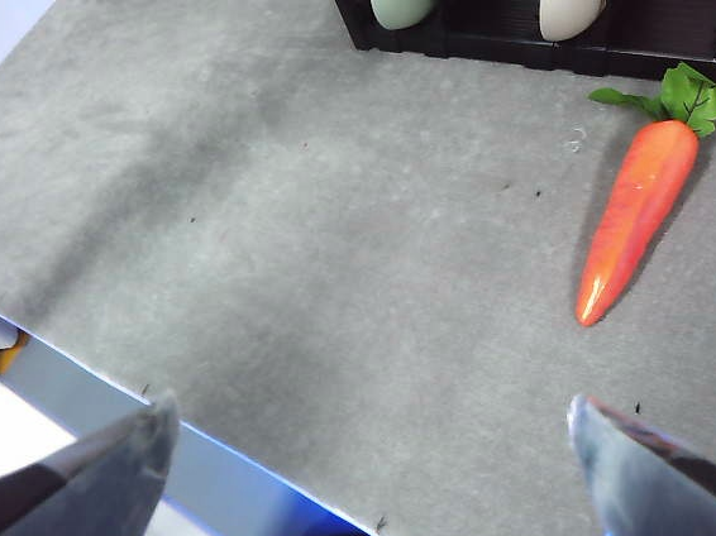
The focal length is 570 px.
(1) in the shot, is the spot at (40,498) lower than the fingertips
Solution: Yes.
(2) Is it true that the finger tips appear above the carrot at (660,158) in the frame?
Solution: No.
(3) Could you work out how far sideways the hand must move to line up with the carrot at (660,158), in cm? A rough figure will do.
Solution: Right: 17 centimeters.
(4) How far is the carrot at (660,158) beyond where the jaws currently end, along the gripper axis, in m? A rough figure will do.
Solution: Around 0.24 meters.
